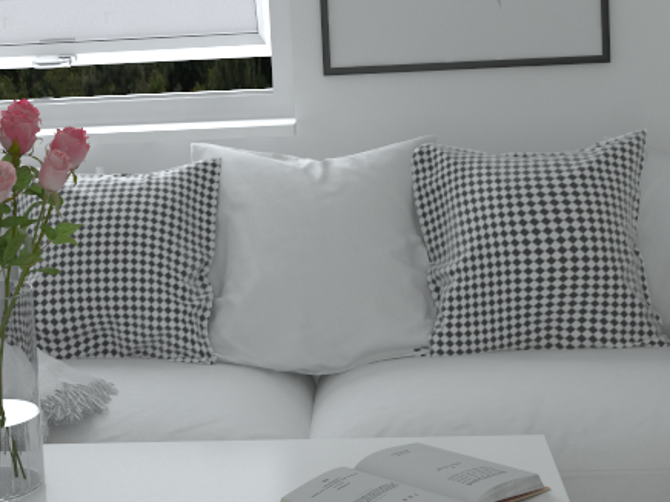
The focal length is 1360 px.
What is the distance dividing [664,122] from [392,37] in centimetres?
72

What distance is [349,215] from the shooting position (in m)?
3.05

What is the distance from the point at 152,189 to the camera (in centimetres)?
313

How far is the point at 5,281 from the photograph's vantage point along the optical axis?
2056 mm

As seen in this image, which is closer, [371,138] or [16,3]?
[371,138]

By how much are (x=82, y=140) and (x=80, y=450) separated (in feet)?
1.79

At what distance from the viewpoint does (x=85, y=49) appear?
13.1 ft

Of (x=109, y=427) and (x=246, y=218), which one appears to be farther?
(x=246, y=218)

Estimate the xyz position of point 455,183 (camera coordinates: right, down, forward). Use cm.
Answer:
(27, -15, 310)

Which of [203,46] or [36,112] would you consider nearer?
[36,112]

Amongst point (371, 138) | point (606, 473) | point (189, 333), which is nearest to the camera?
point (606, 473)

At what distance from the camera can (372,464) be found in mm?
2058

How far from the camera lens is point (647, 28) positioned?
344cm

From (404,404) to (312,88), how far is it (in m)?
1.09

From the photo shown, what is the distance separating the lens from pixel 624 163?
3.08m

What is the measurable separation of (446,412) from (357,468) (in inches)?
24.1

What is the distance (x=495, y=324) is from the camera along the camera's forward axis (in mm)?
2961

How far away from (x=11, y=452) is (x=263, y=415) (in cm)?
78

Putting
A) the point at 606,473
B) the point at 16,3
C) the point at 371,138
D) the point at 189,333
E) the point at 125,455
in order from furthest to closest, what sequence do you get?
1. the point at 16,3
2. the point at 371,138
3. the point at 189,333
4. the point at 606,473
5. the point at 125,455

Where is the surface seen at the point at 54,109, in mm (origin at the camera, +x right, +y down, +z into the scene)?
(-765, -384, 3661)

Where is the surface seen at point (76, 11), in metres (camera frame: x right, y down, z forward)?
(-0.76, -0.71, 3.94)

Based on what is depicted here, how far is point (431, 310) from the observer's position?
10.0 feet

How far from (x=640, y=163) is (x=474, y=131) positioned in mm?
520
